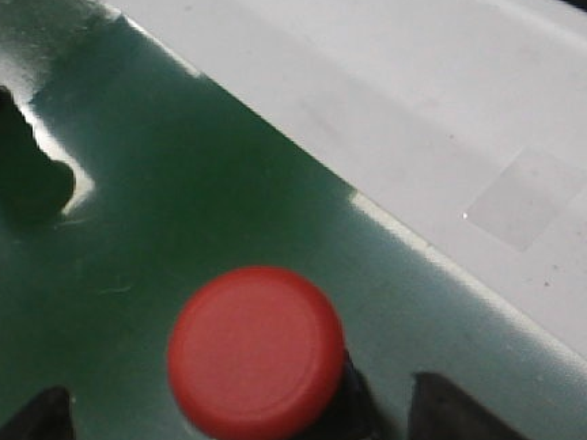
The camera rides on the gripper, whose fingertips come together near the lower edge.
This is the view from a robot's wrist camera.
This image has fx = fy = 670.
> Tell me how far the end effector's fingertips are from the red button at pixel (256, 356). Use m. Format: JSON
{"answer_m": 0.034}
